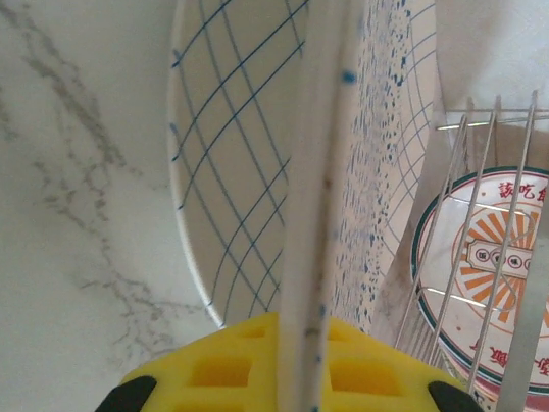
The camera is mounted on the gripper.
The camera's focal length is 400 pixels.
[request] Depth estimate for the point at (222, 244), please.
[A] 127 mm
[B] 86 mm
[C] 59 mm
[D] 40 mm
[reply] A
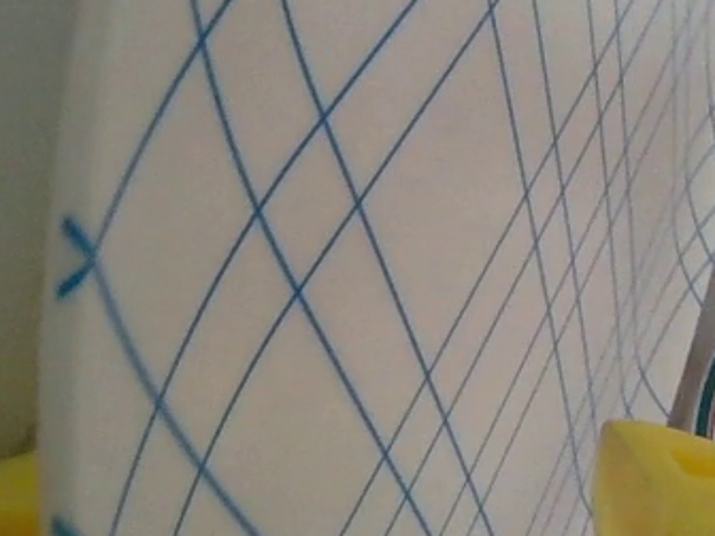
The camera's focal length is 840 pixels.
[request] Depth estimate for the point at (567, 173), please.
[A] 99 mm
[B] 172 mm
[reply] B
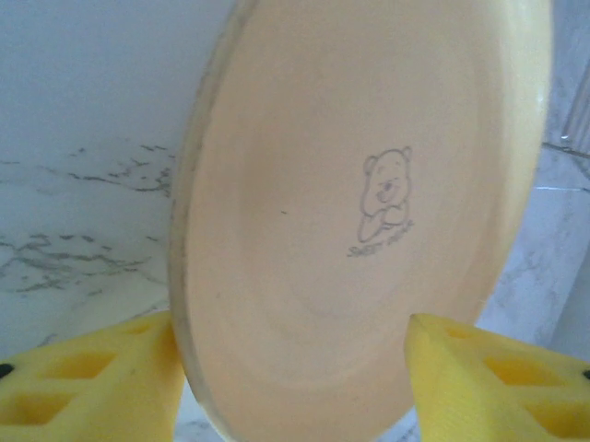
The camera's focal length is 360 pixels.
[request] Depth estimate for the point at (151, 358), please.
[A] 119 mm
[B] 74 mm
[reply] B
